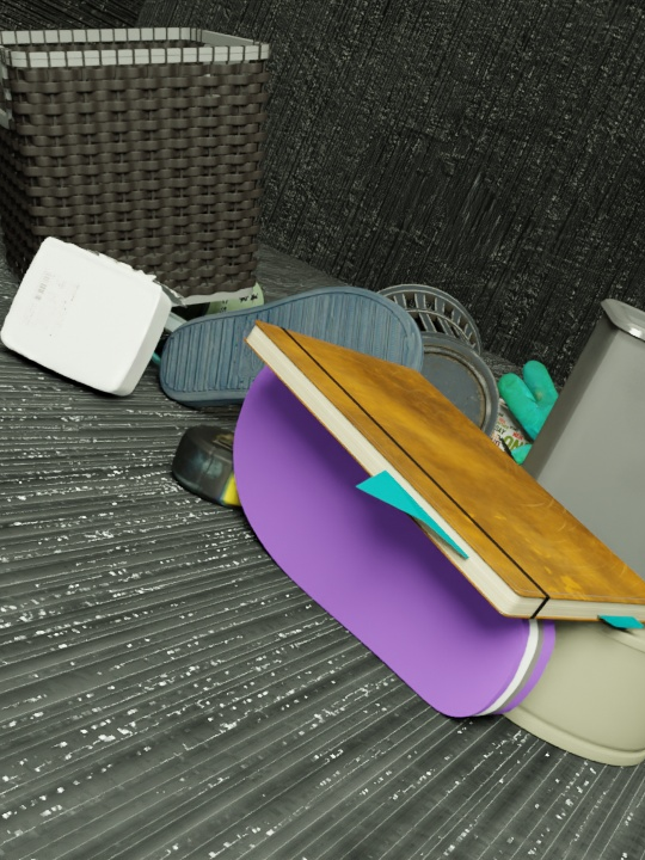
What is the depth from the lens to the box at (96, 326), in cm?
90.4
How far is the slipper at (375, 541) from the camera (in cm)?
65.2
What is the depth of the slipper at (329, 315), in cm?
90.8
